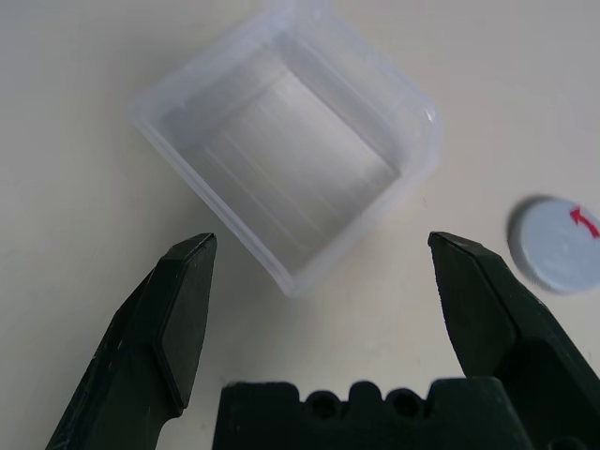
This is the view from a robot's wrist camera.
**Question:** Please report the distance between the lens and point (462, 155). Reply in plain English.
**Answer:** About 7.9in.

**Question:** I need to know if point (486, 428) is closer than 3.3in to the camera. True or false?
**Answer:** true

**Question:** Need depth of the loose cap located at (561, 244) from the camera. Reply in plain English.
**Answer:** About 7.2in from the camera.

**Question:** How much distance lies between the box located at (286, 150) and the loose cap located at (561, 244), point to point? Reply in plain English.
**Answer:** 5.8in

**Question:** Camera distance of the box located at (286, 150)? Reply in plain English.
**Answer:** About 7.7in from the camera.

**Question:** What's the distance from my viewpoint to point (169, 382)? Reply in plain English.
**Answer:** Estimated at 3.4in.

